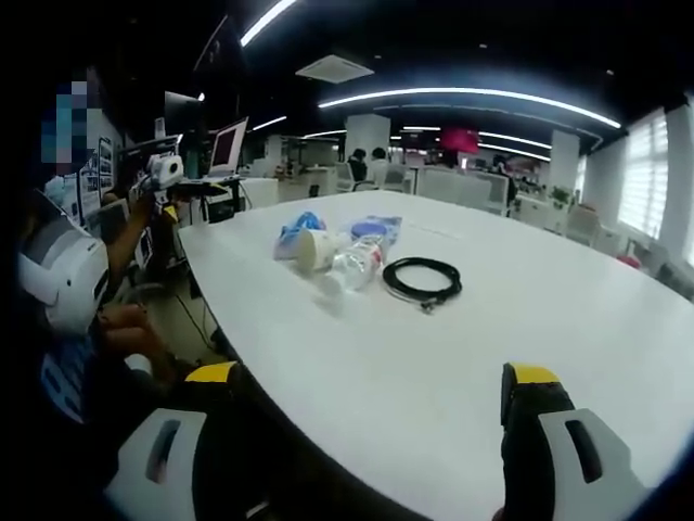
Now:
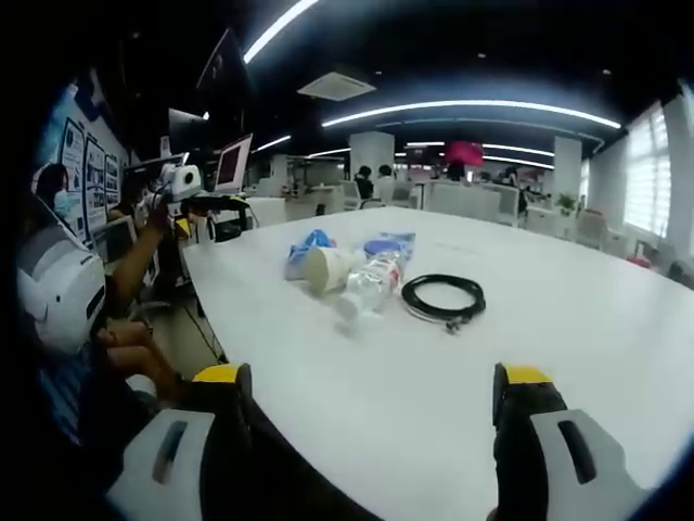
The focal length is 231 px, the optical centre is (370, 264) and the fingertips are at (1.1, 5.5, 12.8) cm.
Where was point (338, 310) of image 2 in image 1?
[324, 289]
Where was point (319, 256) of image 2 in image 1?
[308, 238]
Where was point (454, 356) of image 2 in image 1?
[432, 335]
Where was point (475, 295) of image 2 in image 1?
[452, 278]
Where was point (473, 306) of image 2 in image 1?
[449, 288]
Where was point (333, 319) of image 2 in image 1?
[319, 297]
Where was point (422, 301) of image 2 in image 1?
[401, 282]
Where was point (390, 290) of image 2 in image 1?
[372, 271]
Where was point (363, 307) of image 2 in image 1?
[346, 286]
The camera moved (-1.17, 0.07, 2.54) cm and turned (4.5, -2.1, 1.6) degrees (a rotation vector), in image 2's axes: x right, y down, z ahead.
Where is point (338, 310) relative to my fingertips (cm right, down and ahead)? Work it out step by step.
Same point in image 1: (324, 289)
Lens distortion: small
Corrected for the turn = (324, 289) rotated by (-4.5, 2.1, -1.6) degrees = (333, 308)
Parallax in x = 333 - 338 = -5 px, too small to triangulate
Depth: about 27.0 cm
Right of the camera: about -3.8 cm
Down from the camera: about 5.6 cm
Offset = (right, down, depth) - fingertips = (-3.8, 5.6, 27.0) - (1.1, 5.5, 12.8) = (-4.9, 0.1, 14.2) cm
Between the fingers? no
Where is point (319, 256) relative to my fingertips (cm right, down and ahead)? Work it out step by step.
Same point in image 1: (308, 238)
Lens distortion: small
Corrected for the turn = (308, 238) rotated by (-4.5, 2.1, -1.6) degrees = (317, 258)
Parallax in x = 317 - 319 = -2 px, too small to triangulate
Depth: about 33.5 cm
Right of the camera: about -7.6 cm
Down from the camera: about -1.1 cm
Offset = (right, down, depth) - fingertips = (-7.6, -1.1, 33.5) - (1.1, 5.5, 12.8) = (-8.7, -6.6, 20.7) cm
Between the fingers? no
